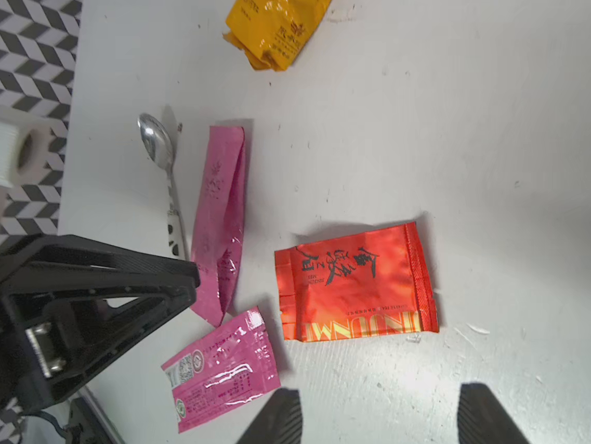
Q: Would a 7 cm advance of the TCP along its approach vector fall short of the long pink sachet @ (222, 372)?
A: Yes
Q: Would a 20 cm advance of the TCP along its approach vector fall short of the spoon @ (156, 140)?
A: Yes
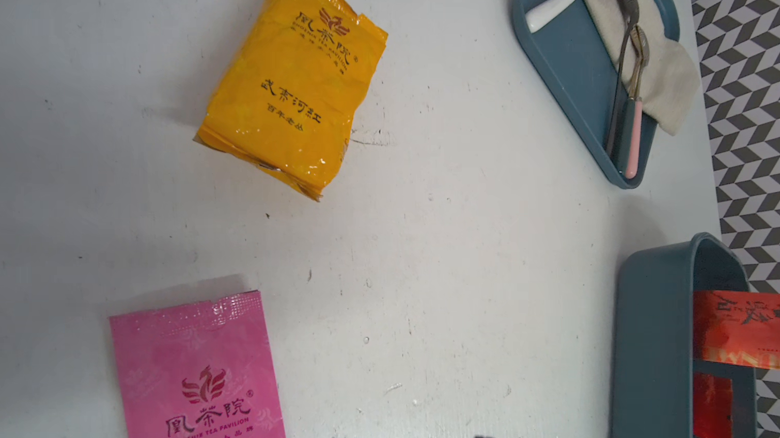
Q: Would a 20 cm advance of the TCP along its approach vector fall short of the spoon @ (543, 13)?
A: Yes
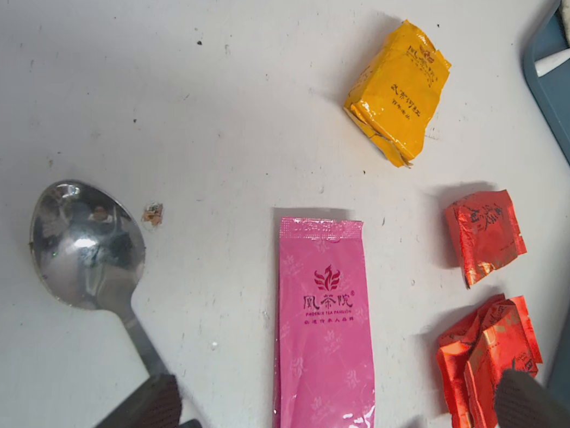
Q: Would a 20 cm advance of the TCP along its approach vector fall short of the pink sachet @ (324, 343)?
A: No
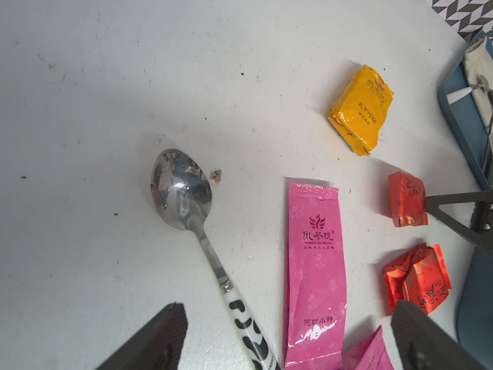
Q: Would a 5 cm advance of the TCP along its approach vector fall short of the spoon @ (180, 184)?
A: Yes
